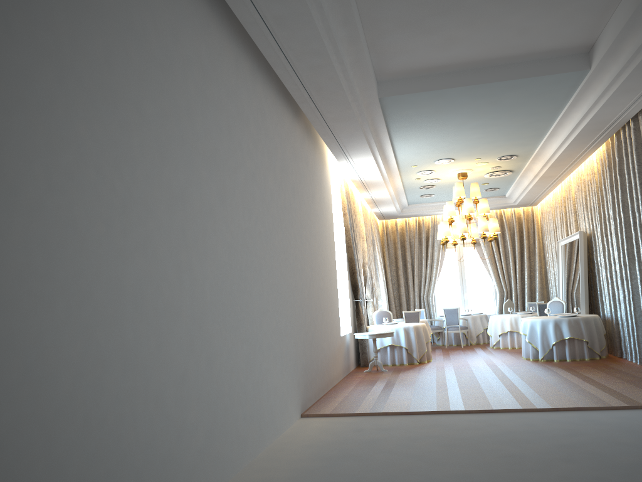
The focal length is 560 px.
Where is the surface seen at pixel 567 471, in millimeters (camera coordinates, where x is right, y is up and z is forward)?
(1912, -1781, 4309)

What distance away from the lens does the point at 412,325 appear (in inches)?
477

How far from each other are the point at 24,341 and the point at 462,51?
6.52m

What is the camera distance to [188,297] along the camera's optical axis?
4136mm

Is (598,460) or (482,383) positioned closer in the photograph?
(598,460)

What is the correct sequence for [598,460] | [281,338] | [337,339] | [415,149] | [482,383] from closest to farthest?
[598,460], [281,338], [482,383], [337,339], [415,149]

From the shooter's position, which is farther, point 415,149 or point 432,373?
point 415,149

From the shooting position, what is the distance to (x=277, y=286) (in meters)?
6.52

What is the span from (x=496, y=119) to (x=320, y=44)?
186 inches

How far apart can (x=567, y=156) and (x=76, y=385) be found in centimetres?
1084

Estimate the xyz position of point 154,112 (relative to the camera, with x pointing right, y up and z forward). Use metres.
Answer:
(-1.16, 0.89, 3.86)

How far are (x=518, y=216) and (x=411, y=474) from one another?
47.9ft

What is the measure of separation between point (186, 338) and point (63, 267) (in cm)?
144

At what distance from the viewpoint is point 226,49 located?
17.9ft

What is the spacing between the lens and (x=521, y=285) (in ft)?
57.4

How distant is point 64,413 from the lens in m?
2.68

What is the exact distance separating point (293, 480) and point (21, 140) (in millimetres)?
3303

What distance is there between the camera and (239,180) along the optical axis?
5.52 meters

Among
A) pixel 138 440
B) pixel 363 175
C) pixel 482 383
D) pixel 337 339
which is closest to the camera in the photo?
pixel 138 440

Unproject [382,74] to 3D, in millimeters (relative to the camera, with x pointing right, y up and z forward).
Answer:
(877, 2364, 7896)

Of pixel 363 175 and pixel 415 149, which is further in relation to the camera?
pixel 363 175

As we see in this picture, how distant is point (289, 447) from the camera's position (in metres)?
5.61

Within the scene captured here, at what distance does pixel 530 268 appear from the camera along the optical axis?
17.5 meters
